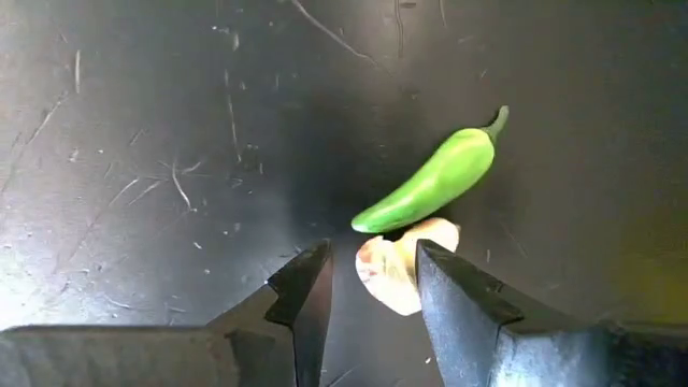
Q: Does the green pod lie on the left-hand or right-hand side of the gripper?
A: Right
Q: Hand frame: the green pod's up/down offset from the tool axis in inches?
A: 1.1 in up
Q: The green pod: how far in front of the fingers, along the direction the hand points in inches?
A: Approx. 0.2 in
